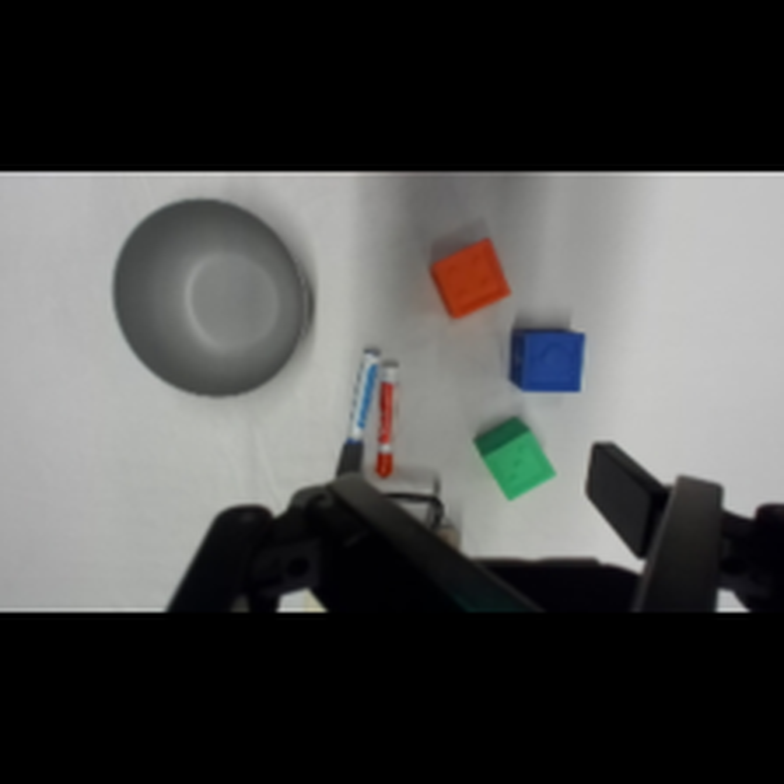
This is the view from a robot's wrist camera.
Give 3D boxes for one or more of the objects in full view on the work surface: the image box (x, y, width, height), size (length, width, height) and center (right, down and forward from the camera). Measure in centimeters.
- blue cube: [511, 329, 73, 63], [6.1, 5.6, 5.4], [14.7, -3.4, 41.4] cm
- green cube: [476, 420, 80, 80], [6.5, 5.4, 5.2], [12.3, 6.4, 43.5] cm
- gray bowl: [116, 200, 192, 196], [17.2, 16.5, 5.4], [-16.9, -8.7, 41.5] cm

